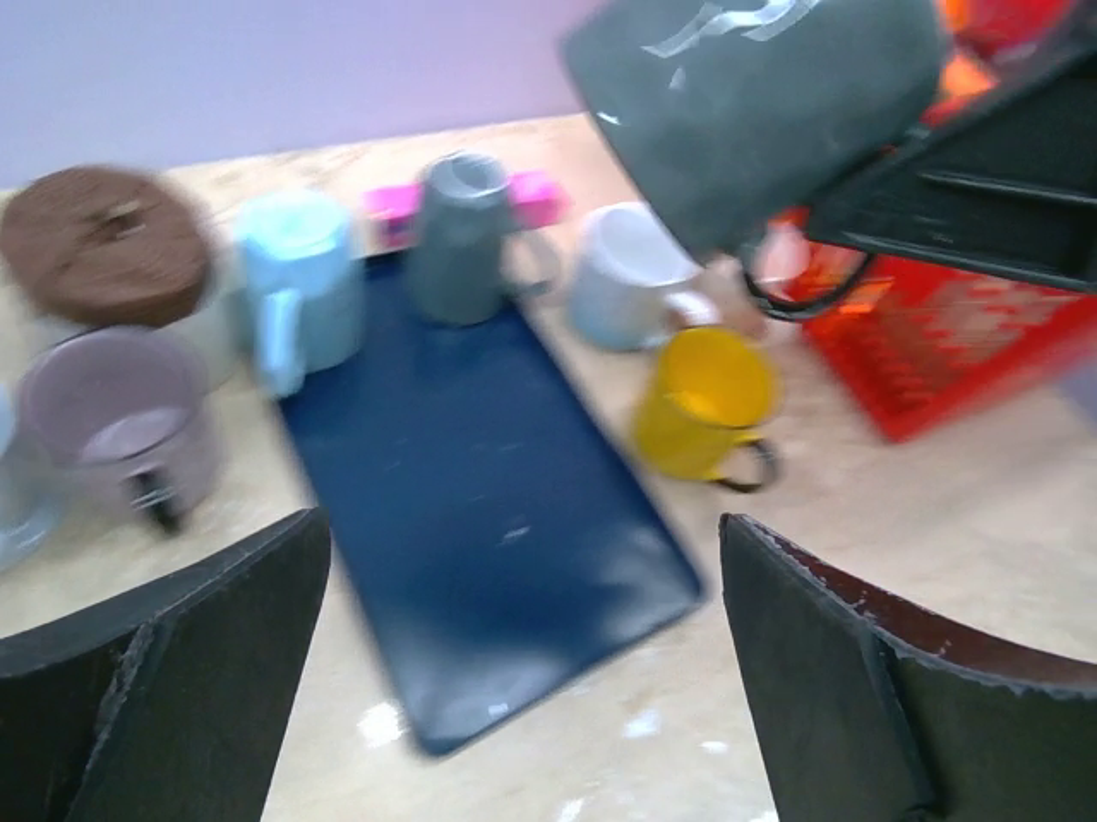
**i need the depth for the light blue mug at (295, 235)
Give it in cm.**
40.9 centimeters.

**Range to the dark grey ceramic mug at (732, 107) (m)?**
0.179 meters.

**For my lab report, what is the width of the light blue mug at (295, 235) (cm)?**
7.4 centimeters.

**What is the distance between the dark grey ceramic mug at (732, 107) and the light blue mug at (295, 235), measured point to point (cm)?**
31.2 centimeters.

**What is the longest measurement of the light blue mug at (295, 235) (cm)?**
12.4 centimeters.

